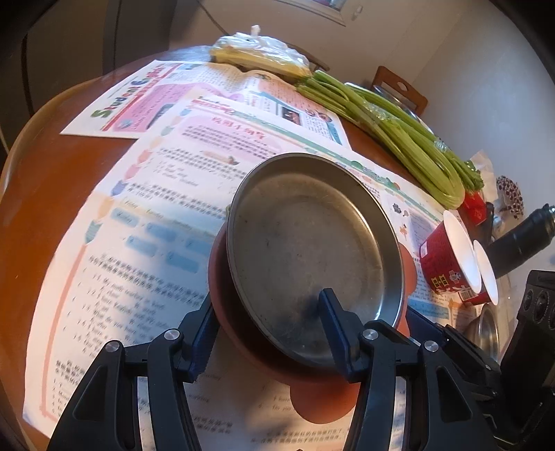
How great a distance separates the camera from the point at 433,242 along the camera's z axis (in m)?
0.196

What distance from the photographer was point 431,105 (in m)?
0.859

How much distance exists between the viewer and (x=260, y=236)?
120 millimetres

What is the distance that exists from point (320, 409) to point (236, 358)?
0.195 ft

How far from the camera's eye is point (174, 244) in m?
0.130

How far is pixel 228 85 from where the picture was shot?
0.259 m

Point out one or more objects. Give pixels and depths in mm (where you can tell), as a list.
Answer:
- brown table (45,180)
- orange dish (323,399): 94 mm
- metal plate (305,243): 135 mm

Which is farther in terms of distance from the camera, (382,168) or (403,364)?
(382,168)

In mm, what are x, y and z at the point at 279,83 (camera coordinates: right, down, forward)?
(9, -281, 317)

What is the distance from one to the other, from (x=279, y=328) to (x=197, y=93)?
0.281m

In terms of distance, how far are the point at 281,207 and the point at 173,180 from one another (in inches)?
3.55

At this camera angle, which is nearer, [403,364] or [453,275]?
[403,364]

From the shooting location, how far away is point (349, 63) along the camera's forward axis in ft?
2.989

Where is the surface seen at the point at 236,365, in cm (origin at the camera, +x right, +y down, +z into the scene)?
(-2.2, 7.6, 11.0)

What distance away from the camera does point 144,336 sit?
98 millimetres

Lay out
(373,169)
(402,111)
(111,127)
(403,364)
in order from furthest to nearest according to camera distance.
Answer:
(402,111) > (373,169) > (111,127) > (403,364)

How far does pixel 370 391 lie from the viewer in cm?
4.8

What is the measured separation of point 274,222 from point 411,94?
1411 millimetres
